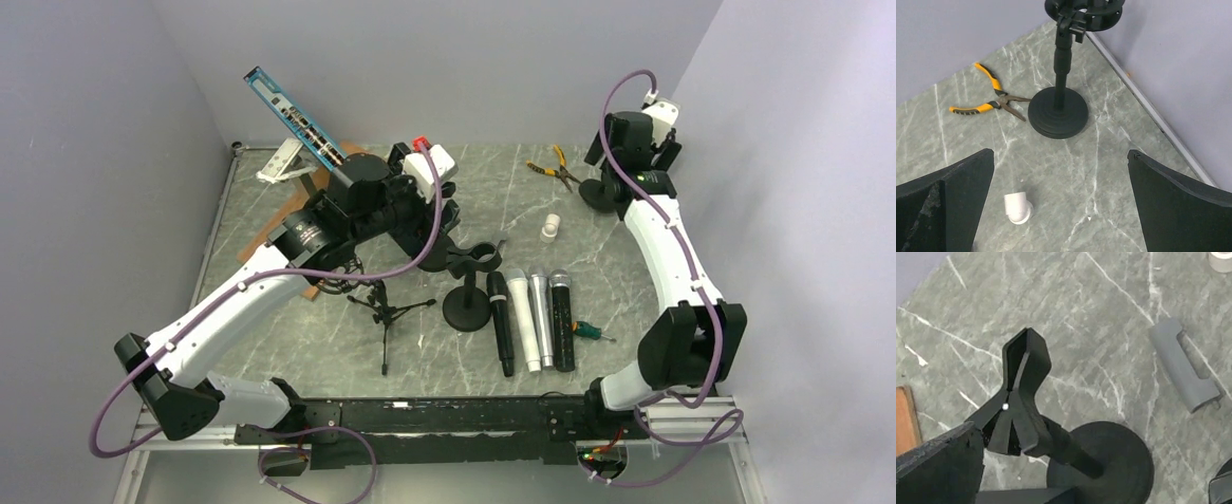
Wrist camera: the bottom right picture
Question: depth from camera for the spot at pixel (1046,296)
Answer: 597 mm

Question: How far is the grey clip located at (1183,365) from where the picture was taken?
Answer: 487 mm

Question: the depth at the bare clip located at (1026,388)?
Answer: 303 mm

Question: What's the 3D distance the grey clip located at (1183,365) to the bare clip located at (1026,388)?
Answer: 237 mm

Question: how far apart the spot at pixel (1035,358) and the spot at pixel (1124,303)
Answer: 279 mm

